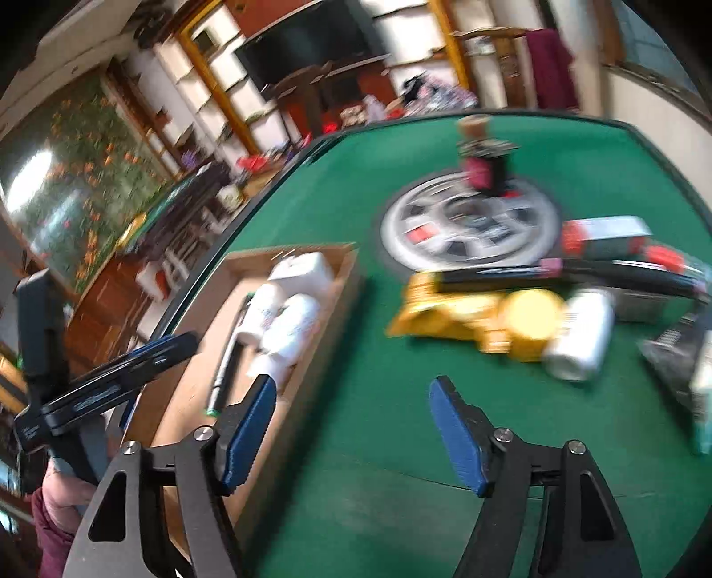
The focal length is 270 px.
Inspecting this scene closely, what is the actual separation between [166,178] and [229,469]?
3553 millimetres

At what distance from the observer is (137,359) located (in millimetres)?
120

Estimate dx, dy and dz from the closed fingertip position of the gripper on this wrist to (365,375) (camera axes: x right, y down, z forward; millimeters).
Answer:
(10, 15, 75)

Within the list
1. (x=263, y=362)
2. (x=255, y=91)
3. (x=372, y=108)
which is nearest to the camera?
(x=263, y=362)

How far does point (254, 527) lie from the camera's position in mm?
147

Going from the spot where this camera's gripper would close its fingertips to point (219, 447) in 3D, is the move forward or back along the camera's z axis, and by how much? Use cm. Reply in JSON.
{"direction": "back", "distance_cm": 6.0}

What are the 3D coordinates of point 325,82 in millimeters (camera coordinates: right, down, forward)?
(-116, -1020, 931)

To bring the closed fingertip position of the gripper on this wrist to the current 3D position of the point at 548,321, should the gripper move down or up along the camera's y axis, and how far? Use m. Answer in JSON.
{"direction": "up", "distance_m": 0.028}

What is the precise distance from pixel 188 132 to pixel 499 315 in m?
3.775

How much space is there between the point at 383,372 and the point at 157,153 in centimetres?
360.0

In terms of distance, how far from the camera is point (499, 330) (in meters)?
0.161

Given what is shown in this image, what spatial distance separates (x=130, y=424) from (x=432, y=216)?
1.402 ft

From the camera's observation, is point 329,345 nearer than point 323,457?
No

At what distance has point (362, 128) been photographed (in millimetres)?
592

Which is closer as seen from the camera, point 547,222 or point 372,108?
point 547,222

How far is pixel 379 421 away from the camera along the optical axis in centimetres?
17.8

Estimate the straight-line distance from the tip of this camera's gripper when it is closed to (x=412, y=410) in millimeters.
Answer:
69

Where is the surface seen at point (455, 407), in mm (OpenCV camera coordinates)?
(37, 35, 87)

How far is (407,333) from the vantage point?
0.642 ft

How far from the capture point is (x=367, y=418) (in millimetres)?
182

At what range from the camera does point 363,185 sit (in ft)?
1.280

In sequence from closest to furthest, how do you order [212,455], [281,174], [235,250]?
[212,455]
[235,250]
[281,174]

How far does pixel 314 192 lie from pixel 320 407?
0.368 m

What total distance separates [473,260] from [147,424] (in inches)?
15.69

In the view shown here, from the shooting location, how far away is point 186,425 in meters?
0.231

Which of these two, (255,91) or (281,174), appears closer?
(281,174)

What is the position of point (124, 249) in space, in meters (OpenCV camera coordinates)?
(-1.570, -0.400, 1.383)
